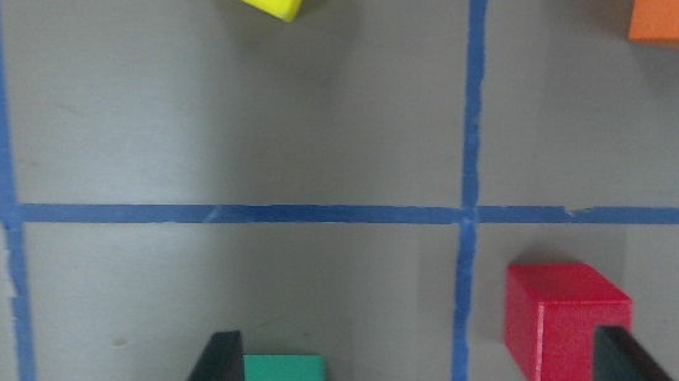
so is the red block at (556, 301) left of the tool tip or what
No
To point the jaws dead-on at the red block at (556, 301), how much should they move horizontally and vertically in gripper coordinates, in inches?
3.0in to the right, then 1.4in down
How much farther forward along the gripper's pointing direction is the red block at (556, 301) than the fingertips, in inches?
4.5in
